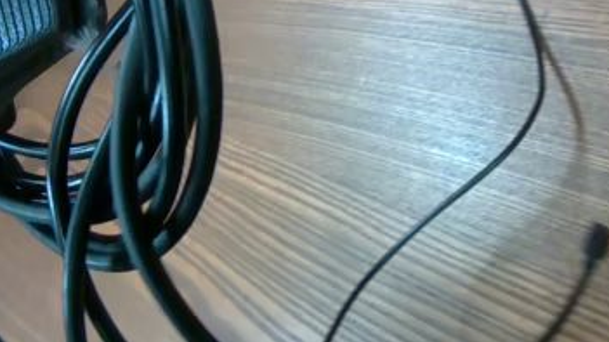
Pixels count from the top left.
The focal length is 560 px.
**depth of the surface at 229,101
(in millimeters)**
472 mm.

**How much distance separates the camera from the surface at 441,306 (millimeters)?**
305 mm.

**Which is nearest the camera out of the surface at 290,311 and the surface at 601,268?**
The surface at 601,268.

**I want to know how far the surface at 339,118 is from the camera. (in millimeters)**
388 mm.

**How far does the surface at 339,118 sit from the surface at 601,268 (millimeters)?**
197 mm.

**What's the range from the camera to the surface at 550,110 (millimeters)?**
289 mm.

